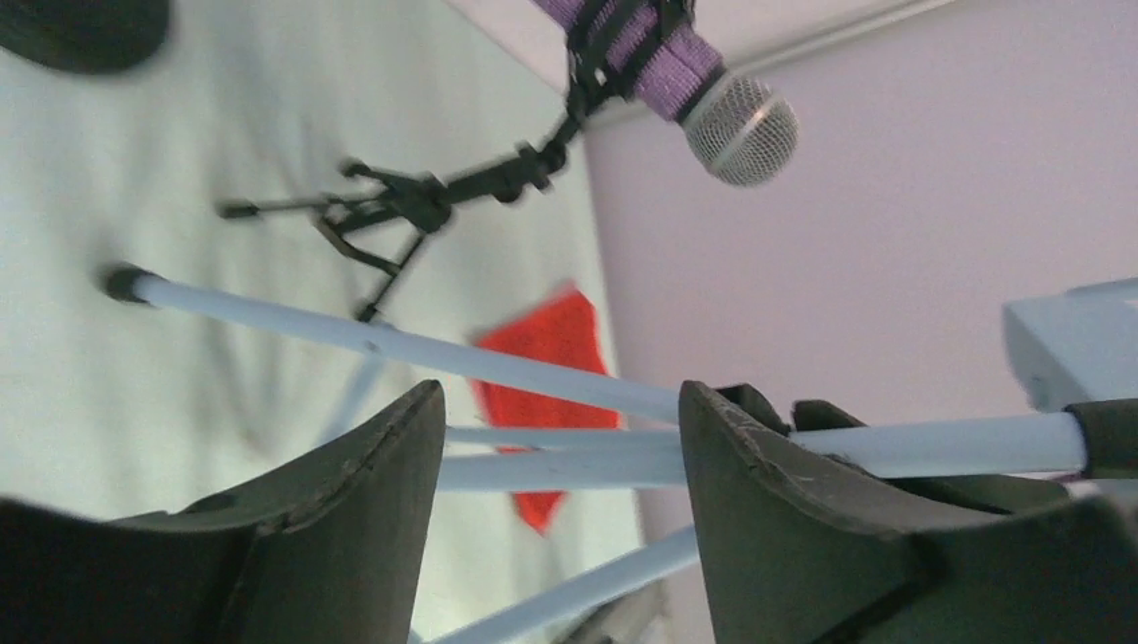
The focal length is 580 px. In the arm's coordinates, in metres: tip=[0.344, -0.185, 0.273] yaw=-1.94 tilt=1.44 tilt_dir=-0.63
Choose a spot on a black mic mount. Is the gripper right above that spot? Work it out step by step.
Black mic mount: at (416, 200)
Going straight down, the gripper lands at: (49, 470)
Error right in the picture ≈ 0.094 m
Error up in the picture ≈ 0.169 m
Picture right, in the arm's axes = (cos(yaw), sin(yaw)) = (cos(-1.94), sin(-1.94)) = (-0.361, -0.933)
Picture up, in the arm's axes = (-sin(yaw), cos(yaw)) = (0.933, -0.361)
Move = error right · picture right + error up · picture up = 0.094 · (-0.361, -0.933) + 0.169 · (0.933, -0.361) = (0.124, -0.149) m
Goal = tip + move = (0.344, -0.185) + (0.124, -0.149) = (0.468, -0.334) m
Distance to move = √(0.124² + (-0.149)²) = 0.194 m
Lined up (within 0.02 m)? 0.194 ≥ 0.02, so no
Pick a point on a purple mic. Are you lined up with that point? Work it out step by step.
Purple mic: at (737, 120)
Going straight down, the gripper lands at: (49, 470)
Error right in the picture ≈ 0.094 m
Error up in the picture ≈ 0.150 m
Picture right, in the arm's axes = (cos(yaw), sin(yaw)) = (cos(-1.94), sin(-1.94)) = (-0.361, -0.933)
Picture up, in the arm's axes = (-sin(yaw), cos(yaw)) = (0.933, -0.361)
Move = error right · picture right + error up · picture up = 0.094 · (-0.361, -0.933) + 0.150 · (0.933, -0.361) = (0.106, -0.142) m
Goal = tip + move = (0.344, -0.185) + (0.106, -0.142) = (0.450, -0.327) m
Distance to move = √(0.106² + (-0.142)²) = 0.177 m
Lined up (within 0.02 m)? 0.177 ≥ 0.02, so no
